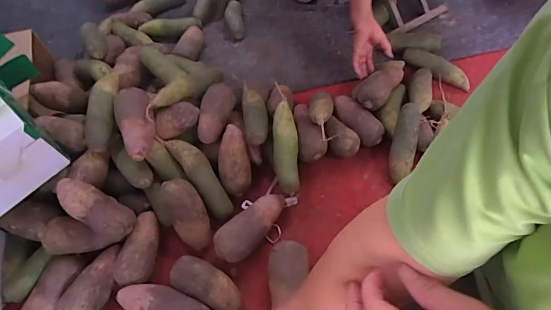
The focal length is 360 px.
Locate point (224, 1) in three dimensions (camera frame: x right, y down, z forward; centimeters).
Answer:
(-16.6, -50.1, 121.9)

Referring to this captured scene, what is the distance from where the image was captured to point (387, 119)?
87.3cm

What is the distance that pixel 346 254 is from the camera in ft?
1.00

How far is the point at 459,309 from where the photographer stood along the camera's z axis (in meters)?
0.23

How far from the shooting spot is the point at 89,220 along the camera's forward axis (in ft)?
2.38

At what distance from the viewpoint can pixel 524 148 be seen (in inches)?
6.94

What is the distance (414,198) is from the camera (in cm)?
24.8

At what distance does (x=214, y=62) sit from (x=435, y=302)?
3.403 ft

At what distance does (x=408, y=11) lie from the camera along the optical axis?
1.24 meters

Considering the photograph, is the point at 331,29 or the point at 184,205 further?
the point at 331,29

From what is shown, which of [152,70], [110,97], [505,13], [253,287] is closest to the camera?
[253,287]

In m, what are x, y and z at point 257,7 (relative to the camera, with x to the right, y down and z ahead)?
(-0.059, -0.498, 1.251)

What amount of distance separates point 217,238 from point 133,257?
0.17 metres

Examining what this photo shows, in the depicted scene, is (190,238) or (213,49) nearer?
(190,238)

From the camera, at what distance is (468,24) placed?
1.12 metres

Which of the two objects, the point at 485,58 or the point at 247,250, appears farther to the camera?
the point at 485,58

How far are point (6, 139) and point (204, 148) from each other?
1.169 feet

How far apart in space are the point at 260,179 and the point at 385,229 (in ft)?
1.92

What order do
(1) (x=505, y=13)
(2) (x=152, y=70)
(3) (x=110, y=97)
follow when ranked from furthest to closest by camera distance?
(1) (x=505, y=13) → (2) (x=152, y=70) → (3) (x=110, y=97)

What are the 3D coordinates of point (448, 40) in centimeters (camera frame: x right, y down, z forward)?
(51.8, -34.1, 107.3)

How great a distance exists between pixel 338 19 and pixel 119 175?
0.81 meters

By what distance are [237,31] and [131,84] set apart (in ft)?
1.25

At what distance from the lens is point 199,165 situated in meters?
0.80
